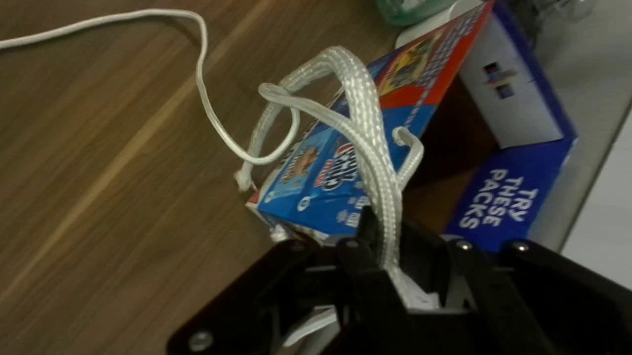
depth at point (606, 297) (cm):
10
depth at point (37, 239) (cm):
35
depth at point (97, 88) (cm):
37
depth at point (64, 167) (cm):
36
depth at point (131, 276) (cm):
39
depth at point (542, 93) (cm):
35
